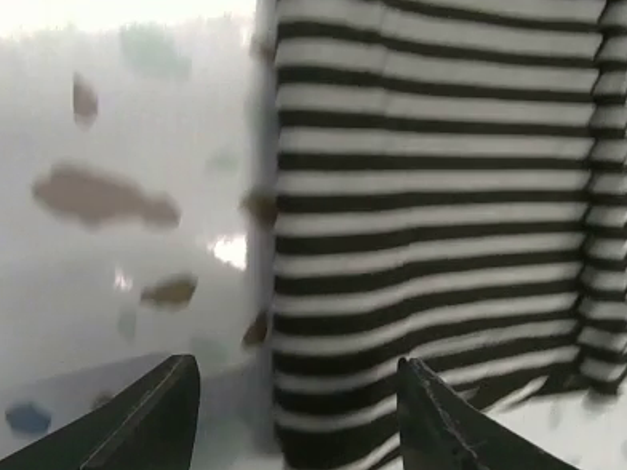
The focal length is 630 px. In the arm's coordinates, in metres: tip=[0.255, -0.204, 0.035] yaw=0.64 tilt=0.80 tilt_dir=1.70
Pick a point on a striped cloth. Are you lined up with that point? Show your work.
Striped cloth: pixel (520, 59)
Spot straight below the gripper: (278, 356)
Gap right in the picture ≈ 0.079 m
Gap up in the picture ≈ 0.079 m
Picture right, in the arm's axes = (cos(yaw), sin(yaw)) = (cos(0.64), sin(0.64)) = (0.802, 0.597)
Picture up, in the arm's axes = (-sin(yaw), cos(yaw)) = (-0.597, 0.802)
Move = gap right * picture right + gap up * picture up = 0.079 * (0.802, 0.597) + 0.079 * (-0.597, 0.802) = (0.016, 0.111) m
Target = tip + move = (0.255, -0.204) + (0.016, 0.111) = (0.271, -0.093) m
Distance to move = sqrt(0.016^2 + 0.111^2) = 0.112 m
Lined up (within 0.02 m)? 0.112 >= 0.02, so no
